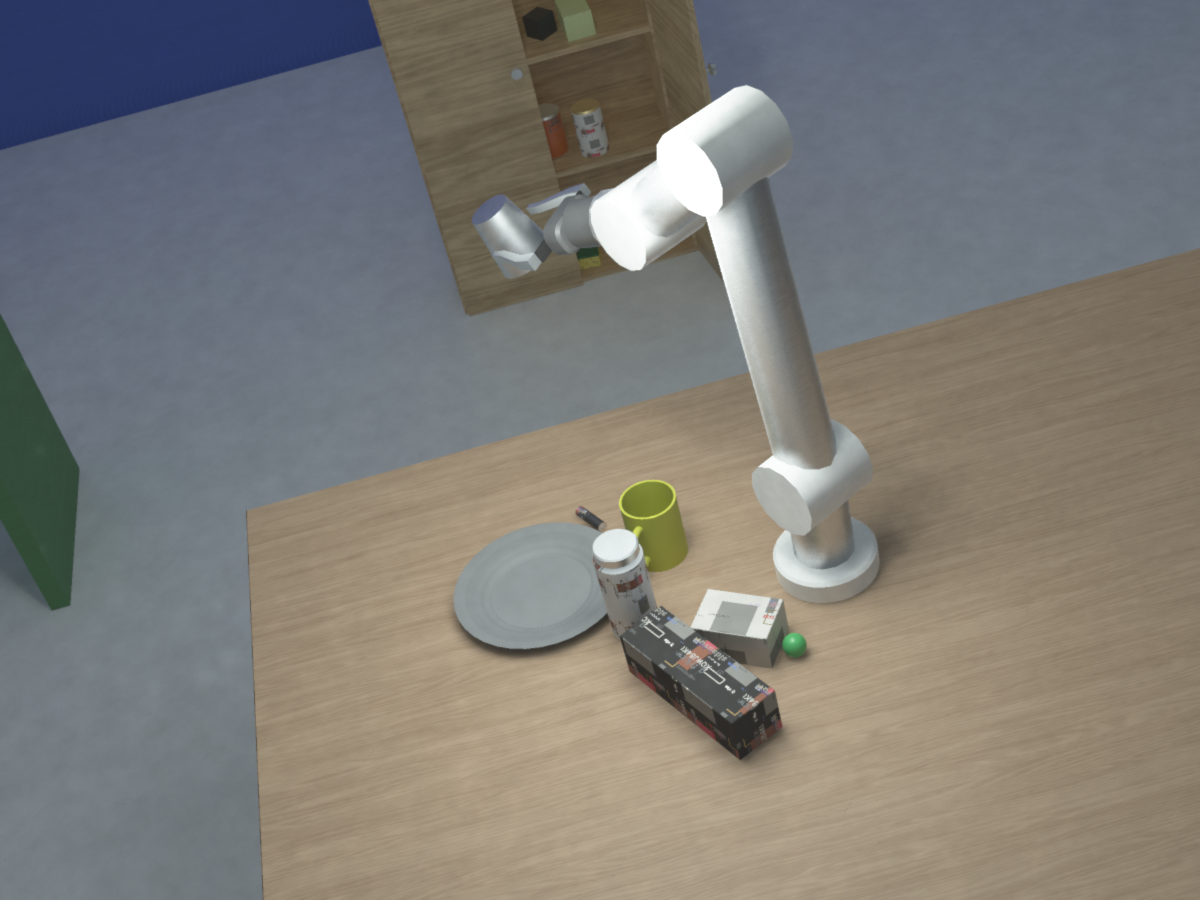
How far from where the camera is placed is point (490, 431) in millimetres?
4018

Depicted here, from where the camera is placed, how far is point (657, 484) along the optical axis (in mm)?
2355

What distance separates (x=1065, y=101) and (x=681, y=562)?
2613mm

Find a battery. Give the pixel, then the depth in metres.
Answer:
(590, 518), 2.446 metres

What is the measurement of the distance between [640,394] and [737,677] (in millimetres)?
1937

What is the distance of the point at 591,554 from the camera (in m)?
2.398

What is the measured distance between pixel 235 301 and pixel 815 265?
1.458 m

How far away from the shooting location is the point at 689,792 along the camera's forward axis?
2083 millimetres

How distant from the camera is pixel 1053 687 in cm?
209.2

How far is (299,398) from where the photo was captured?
4.253 meters

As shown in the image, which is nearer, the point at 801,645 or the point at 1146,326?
the point at 801,645

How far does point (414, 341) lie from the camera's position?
433.2cm

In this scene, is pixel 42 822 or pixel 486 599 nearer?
pixel 486 599

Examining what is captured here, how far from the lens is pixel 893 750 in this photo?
6.792ft

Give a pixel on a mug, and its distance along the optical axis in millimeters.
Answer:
(655, 523), 2309 millimeters

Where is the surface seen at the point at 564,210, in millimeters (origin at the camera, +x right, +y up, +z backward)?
(-45, 302, -2327)

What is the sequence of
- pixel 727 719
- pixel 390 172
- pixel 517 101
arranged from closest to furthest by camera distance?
pixel 727 719 → pixel 517 101 → pixel 390 172

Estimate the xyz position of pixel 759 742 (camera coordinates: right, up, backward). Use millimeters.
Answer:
(182, -334, -2111)

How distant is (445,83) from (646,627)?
2077 mm
